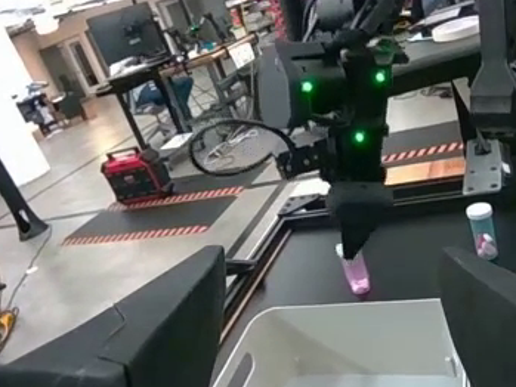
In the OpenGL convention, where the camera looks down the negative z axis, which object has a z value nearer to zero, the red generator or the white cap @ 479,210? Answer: The white cap.
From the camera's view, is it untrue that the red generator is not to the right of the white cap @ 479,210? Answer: No.
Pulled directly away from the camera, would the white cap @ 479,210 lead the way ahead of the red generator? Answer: No.
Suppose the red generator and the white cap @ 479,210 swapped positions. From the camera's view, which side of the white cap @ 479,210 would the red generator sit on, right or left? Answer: Right.
